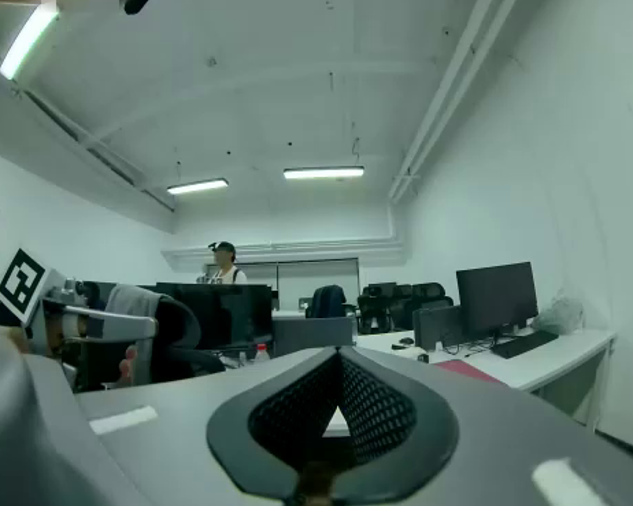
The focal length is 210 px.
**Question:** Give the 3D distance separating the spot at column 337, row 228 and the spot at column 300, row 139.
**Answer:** About 189.5cm apart.

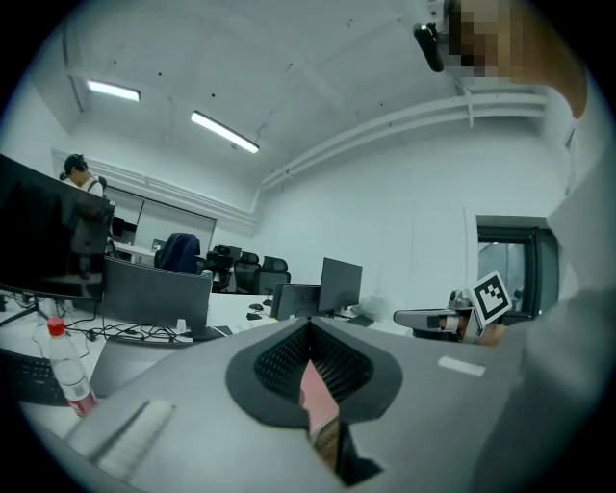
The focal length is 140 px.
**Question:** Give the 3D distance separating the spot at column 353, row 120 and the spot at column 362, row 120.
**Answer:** About 14.1cm apart.

